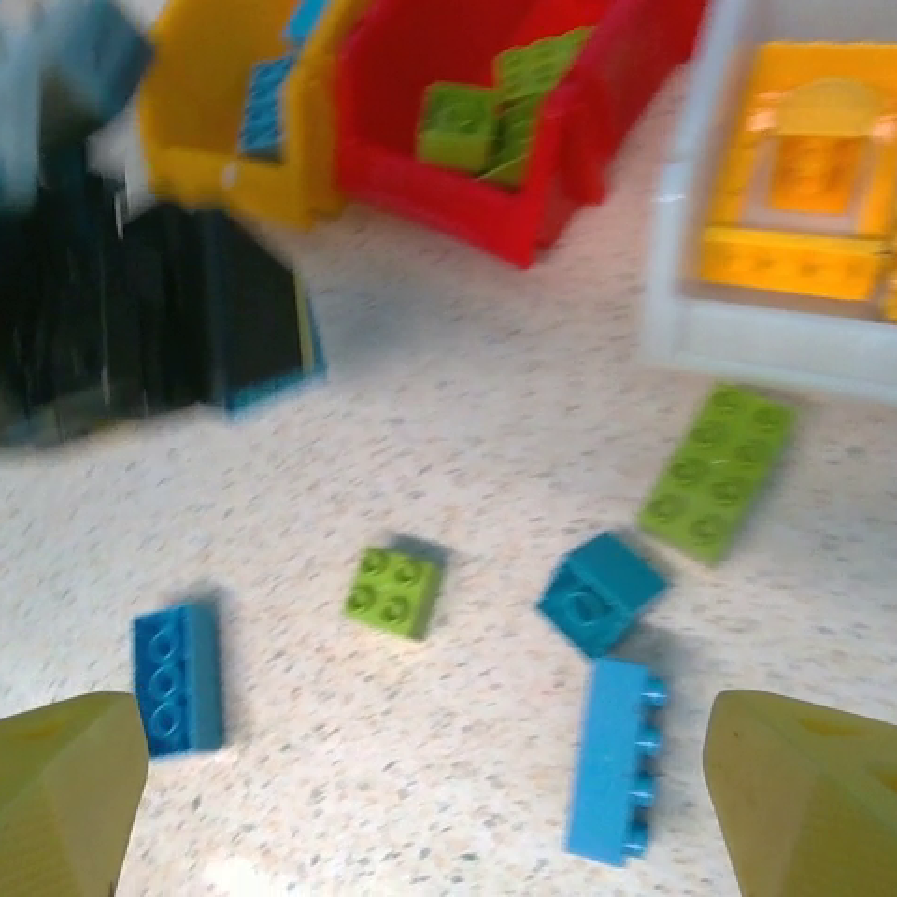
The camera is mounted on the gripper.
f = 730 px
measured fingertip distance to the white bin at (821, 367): 223 millimetres
